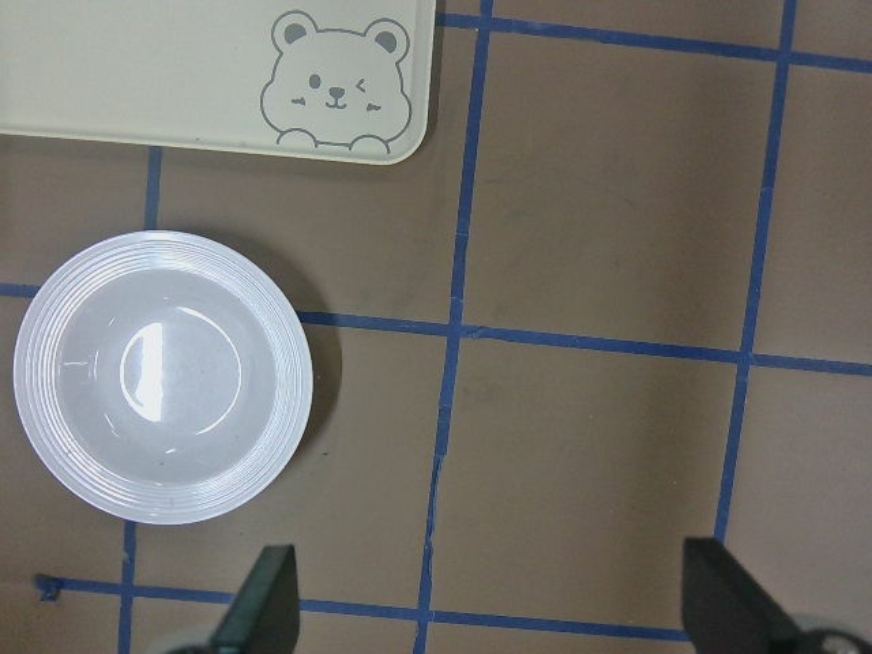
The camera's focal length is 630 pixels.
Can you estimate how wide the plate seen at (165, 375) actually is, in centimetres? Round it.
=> 22 centimetres
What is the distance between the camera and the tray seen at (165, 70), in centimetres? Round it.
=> 48 centimetres
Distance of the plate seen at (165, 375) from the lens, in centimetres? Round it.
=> 50 centimetres
